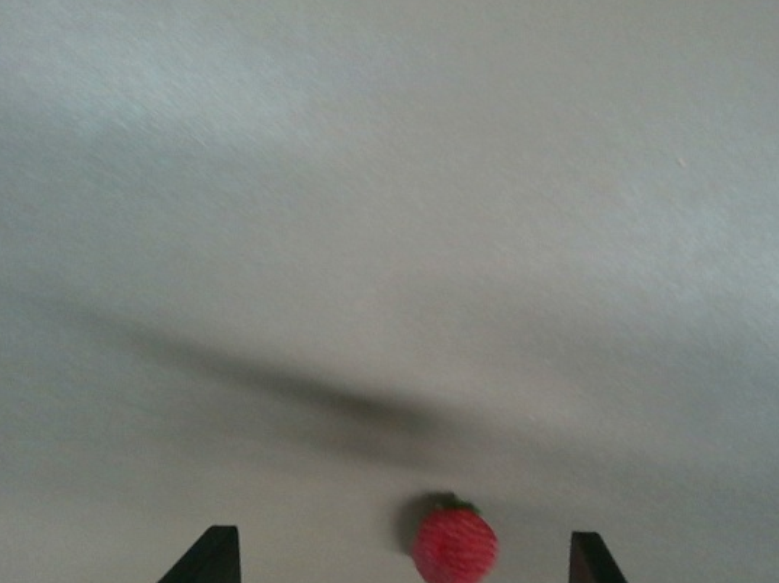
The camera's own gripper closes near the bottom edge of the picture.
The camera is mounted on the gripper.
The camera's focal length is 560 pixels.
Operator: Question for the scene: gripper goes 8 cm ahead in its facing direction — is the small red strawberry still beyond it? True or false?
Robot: False
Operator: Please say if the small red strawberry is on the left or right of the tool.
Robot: right
